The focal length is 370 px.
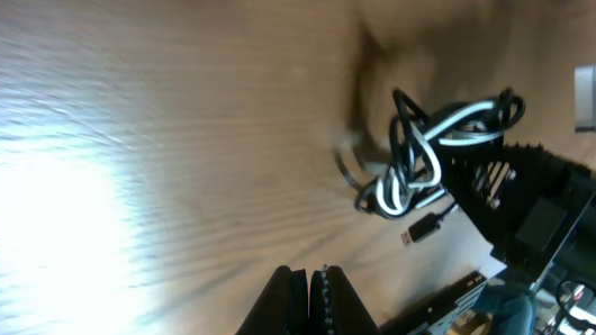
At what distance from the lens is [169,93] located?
0.518 ft

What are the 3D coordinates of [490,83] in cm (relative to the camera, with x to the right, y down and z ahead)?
(17.5, -7.6, 32.2)

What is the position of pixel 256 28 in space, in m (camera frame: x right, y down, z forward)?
(-0.019, -0.064, 0.166)

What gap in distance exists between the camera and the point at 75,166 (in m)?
0.151

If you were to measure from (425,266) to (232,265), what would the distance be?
0.981 feet

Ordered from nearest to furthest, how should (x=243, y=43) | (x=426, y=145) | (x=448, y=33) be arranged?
(x=243, y=43)
(x=426, y=145)
(x=448, y=33)

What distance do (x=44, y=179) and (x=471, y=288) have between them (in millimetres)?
601

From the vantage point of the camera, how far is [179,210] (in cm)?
19.2

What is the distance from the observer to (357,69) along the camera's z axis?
216 mm

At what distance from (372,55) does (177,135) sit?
12.4cm

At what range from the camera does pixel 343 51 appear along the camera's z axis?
0.667ft

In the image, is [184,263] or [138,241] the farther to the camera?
[184,263]

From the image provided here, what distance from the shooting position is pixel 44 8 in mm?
120

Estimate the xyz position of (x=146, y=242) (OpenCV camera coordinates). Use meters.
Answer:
(-0.077, 0.038, 0.190)

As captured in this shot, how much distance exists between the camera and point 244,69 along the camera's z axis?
0.567ft

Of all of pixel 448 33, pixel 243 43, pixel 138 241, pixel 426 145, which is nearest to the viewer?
pixel 243 43

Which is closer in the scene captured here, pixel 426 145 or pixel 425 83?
pixel 426 145

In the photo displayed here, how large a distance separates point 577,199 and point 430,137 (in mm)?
85

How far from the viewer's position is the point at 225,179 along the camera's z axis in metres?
0.199

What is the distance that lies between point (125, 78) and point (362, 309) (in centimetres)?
12.6

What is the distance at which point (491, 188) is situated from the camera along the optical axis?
0.823 ft

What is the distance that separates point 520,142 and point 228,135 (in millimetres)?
401

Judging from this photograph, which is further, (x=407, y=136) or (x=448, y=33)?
(x=448, y=33)
